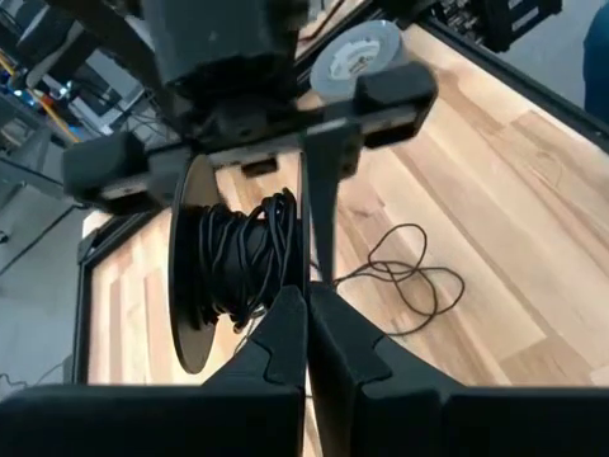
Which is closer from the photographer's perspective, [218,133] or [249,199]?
[218,133]

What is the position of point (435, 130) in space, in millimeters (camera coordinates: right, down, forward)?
(157, -118, 510)

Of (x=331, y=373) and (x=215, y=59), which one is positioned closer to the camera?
(x=331, y=373)

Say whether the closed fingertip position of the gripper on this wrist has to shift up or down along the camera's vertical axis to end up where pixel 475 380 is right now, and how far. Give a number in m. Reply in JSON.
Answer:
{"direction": "down", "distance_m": 0.109}

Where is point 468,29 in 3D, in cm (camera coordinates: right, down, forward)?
(27.4, -33.4, 71.5)

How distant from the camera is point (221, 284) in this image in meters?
0.137

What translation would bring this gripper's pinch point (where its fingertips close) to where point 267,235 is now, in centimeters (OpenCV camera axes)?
(-1.3, -1.8, 2.4)

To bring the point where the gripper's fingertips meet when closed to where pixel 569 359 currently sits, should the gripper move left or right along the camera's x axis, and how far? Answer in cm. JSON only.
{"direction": "right", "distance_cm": 20.3}

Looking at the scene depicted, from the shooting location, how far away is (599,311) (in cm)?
33.9

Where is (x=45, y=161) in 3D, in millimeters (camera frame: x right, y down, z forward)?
(-1979, -508, 2964)

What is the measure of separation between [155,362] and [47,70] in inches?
28.07

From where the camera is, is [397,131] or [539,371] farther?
[539,371]

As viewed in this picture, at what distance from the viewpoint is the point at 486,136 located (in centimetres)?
46.9

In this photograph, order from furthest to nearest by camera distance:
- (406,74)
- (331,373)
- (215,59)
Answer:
(406,74) > (215,59) > (331,373)

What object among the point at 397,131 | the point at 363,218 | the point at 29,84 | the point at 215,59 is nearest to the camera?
the point at 215,59

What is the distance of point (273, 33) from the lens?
0.153 meters

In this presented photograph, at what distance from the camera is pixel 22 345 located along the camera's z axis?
2.332 metres

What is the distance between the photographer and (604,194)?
37.8cm

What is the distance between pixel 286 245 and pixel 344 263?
0.363 metres

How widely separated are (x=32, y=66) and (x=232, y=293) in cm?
101.5

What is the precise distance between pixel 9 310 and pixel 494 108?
3.190m

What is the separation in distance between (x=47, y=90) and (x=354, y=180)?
0.860 metres

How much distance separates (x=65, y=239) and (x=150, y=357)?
257.3 cm

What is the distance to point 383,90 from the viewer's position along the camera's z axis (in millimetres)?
190

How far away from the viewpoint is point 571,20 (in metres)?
1.370

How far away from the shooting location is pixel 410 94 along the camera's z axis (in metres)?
0.189

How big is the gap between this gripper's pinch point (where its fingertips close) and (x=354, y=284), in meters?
0.362
